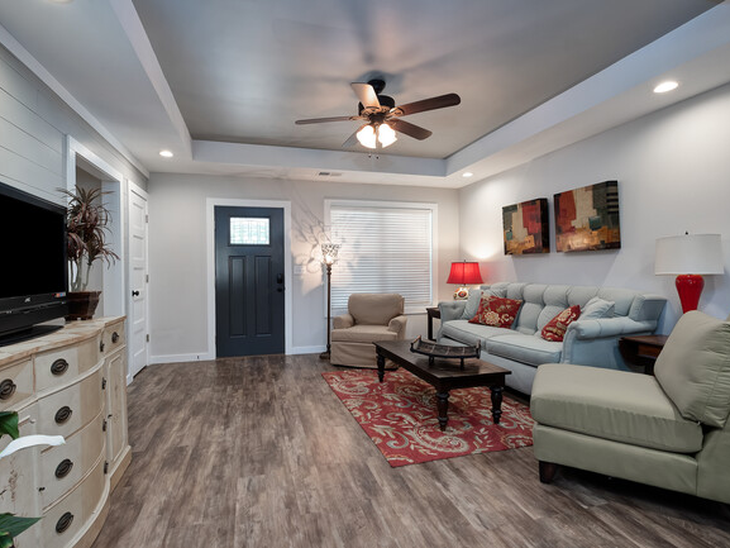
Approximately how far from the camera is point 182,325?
4823 mm

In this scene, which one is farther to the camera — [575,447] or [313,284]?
[313,284]

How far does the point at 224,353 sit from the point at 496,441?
11.8 ft

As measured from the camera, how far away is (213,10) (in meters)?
2.22

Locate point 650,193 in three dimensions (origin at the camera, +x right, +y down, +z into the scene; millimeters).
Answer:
(2395, -681, 3366)

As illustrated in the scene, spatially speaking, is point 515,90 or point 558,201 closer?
point 515,90

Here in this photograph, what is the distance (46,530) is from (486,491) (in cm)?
196

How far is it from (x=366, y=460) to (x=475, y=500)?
688mm

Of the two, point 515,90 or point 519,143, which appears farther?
point 519,143

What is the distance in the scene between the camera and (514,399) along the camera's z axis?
358cm

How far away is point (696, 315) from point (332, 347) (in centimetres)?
332

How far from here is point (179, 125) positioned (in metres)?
3.47

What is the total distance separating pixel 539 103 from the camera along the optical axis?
144 inches

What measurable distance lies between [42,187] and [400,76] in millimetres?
2601

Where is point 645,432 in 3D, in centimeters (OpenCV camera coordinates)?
(135, 76, 192)

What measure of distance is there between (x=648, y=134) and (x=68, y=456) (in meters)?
4.45

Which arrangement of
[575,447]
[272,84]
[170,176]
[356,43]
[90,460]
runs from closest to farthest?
[90,460], [575,447], [356,43], [272,84], [170,176]

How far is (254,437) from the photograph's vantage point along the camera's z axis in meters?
2.70

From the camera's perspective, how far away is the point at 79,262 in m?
2.09

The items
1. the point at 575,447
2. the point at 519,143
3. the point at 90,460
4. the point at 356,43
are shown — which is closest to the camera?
the point at 90,460

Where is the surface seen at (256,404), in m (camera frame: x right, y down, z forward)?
(-0.96, 1.14, 3.35)

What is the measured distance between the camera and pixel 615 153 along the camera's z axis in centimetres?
364

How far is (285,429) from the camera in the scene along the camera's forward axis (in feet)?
9.33
